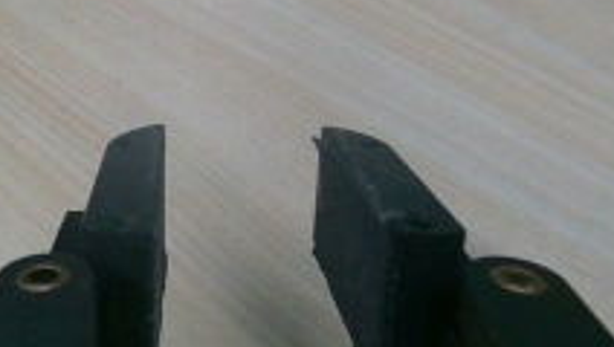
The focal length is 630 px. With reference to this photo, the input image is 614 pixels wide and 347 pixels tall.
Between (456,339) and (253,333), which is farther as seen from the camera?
(253,333)

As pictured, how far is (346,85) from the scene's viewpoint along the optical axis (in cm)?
15.6

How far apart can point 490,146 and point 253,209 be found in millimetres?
54

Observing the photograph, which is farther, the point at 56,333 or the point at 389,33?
the point at 389,33

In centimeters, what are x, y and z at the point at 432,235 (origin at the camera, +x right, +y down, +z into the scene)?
(1.3, 0.7, 7.4)

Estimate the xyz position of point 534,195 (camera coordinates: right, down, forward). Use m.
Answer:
(0.046, 0.004, 0.143)

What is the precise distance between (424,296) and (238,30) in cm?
10.8

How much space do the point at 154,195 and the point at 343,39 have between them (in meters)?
0.10

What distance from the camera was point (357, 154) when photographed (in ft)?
0.30

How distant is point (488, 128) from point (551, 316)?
8.6 centimetres

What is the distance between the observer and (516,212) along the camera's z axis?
14.1 cm

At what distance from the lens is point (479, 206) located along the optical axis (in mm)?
142

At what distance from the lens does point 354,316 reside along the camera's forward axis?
8.6 cm

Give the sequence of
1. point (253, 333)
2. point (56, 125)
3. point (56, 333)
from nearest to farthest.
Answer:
1. point (56, 333)
2. point (253, 333)
3. point (56, 125)

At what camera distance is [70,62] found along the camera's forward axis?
162 millimetres

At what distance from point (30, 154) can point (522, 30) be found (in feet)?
0.41

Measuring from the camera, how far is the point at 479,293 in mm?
72

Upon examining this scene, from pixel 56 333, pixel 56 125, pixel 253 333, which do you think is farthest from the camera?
pixel 56 125

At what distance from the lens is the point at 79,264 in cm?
6.7

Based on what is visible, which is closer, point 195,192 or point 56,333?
point 56,333

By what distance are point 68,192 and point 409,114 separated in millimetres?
83

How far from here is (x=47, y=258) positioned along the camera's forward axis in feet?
0.22

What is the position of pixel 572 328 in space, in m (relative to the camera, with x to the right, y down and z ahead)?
(0.025, 0.015, 0.068)
